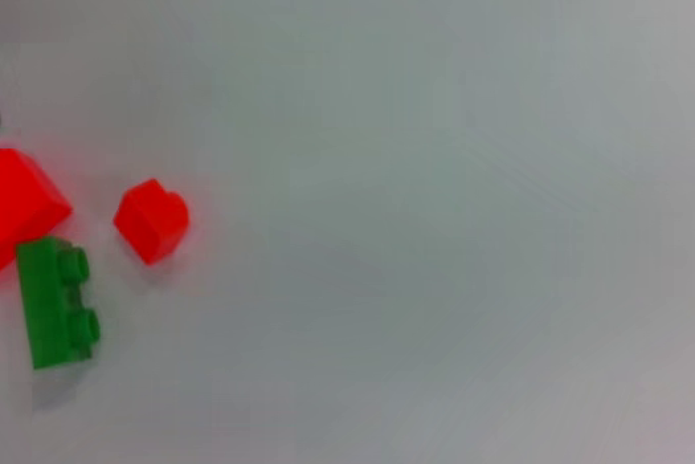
- To centre the green block at (62, 326) in the photo, should the camera be panned left or right? Format: JSON
- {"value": "left"}
- Say the red block at (7, 204) is blown leftward. Does it drift toward the middle or the edge of the image? Format: JSON
- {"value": "the edge"}
- Rejecting the object shown higher in the frame, which of the red block at (7, 204) or the green block at (62, 326) would be chosen? Format: JSON
- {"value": "the green block"}
